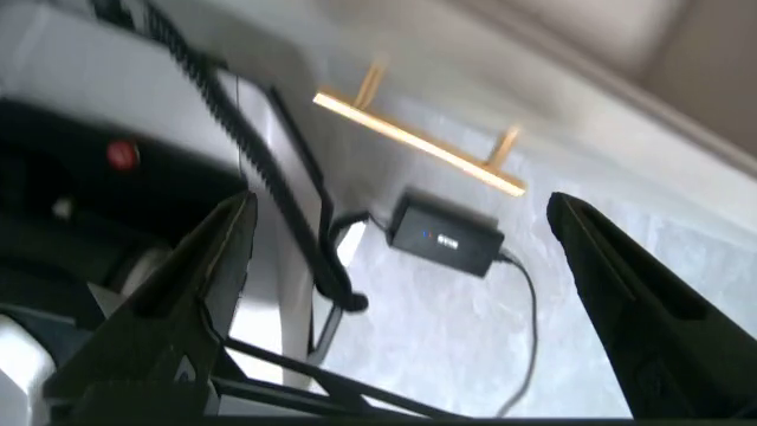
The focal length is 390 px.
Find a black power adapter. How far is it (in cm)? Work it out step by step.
Pixel: (447, 232)
Edges: (435, 262), (454, 208)
Apparent span = √((454 − 435)² + (262 − 208)²) = 57 px
Real span ≈ 11.8 cm
Depth = focal length × real span / apparent span = 390 × 11.8 / 57 = 80.7 cm
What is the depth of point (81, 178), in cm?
45.5
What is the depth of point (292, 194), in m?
0.470
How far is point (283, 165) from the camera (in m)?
0.454
